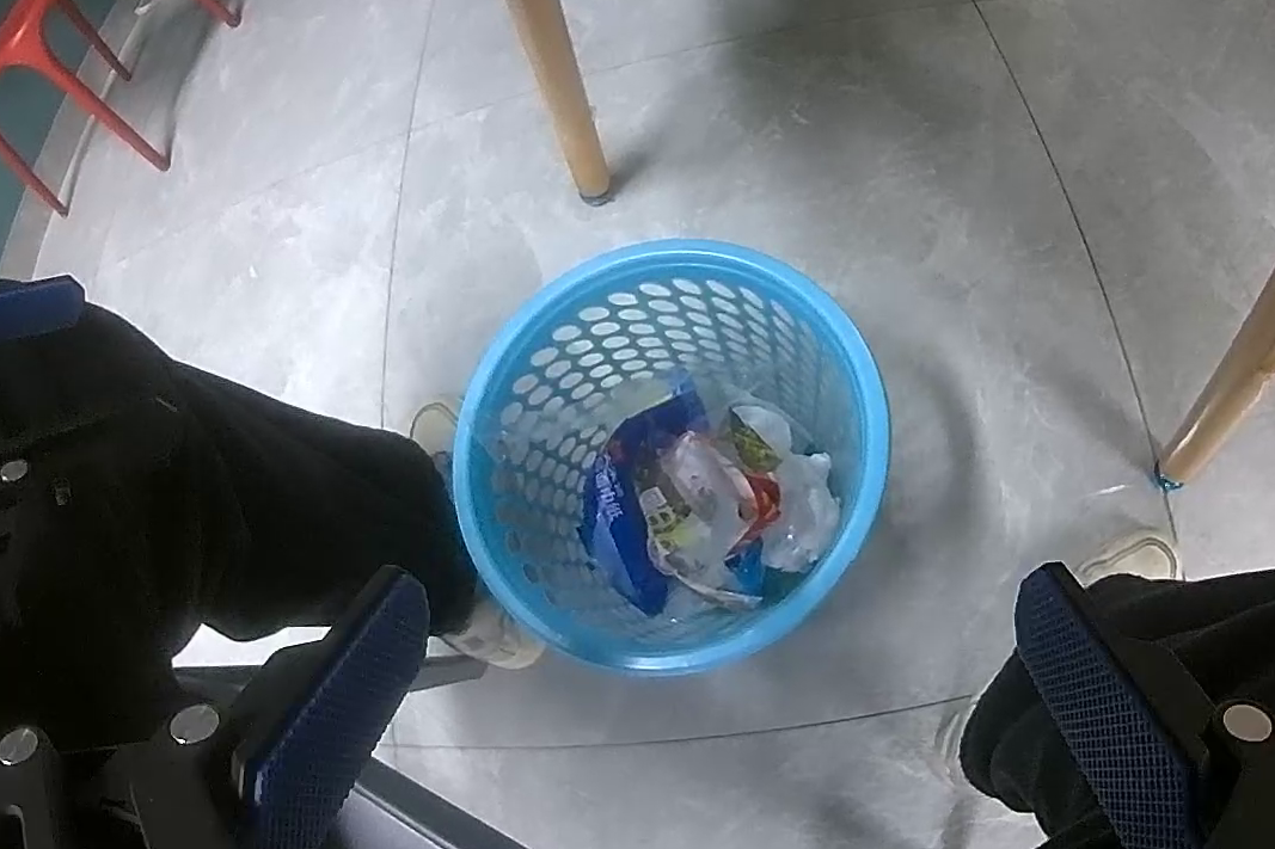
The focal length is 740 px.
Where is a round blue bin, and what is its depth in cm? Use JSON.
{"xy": [662, 307], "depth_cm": 52.0}
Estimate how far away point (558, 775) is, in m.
0.594
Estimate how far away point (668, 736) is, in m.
0.594
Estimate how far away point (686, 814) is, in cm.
56.5
